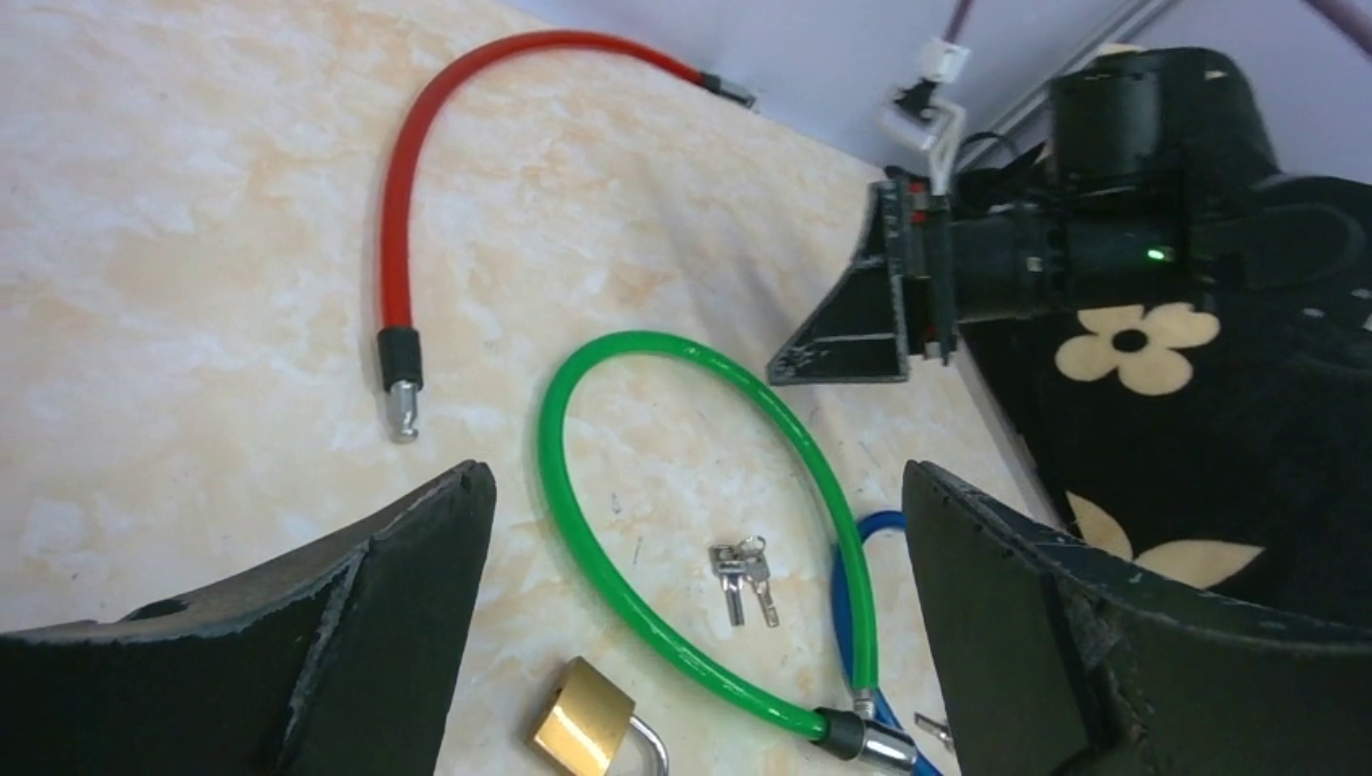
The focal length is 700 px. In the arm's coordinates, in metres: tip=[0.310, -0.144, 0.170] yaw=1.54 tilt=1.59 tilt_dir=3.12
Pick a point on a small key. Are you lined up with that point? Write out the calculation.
Small key: at (727, 565)
Where the gripper would land if lowered straight down: (444, 683)
Gap right in the picture: about 0.126 m
Gap up in the picture: about 0.084 m
Picture right, in the arm's axes = (cos(yaw), sin(yaw)) = (cos(1.54), sin(1.54)) = (0.031, 1.000)
Picture up, in the arm's axes = (-sin(yaw), cos(yaw)) = (-1.000, 0.031)
Move = gap right * picture right + gap up * picture up = 0.126 * (0.031, 1.000) + 0.084 * (-1.000, 0.031) = (-0.080, 0.129) m
Goal = tip + move = (0.310, -0.144) + (-0.080, 0.129) = (0.230, -0.015) m
Length of the move = sqrt((-0.080)^2 + 0.129^2) = 0.152 m
Lined up (within 0.02 m)? 0.152 >= 0.02, so no
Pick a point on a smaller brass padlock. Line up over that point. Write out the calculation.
Smaller brass padlock: at (583, 723)
Where the gripper would land if lowered straight down: (444, 683)
Gap right in the picture: about 0.050 m
Gap up in the picture: about -0.007 m
Picture right, in the arm's axes = (cos(yaw), sin(yaw)) = (cos(1.54), sin(1.54)) = (0.031, 1.000)
Picture up, in the arm's axes = (-sin(yaw), cos(yaw)) = (-1.000, 0.031)
Move = gap right * picture right + gap up * picture up = 0.050 * (0.031, 1.000) + (-0.007) * (-1.000, 0.031) = (0.009, 0.050) m
Goal = tip + move = (0.310, -0.144) + (0.009, 0.050) = (0.319, -0.094) m
Length of the move = sqrt(0.009^2 + 0.050^2) = 0.051 m
Already lined up (within 0.02 m)? 0.051 >= 0.02, so no
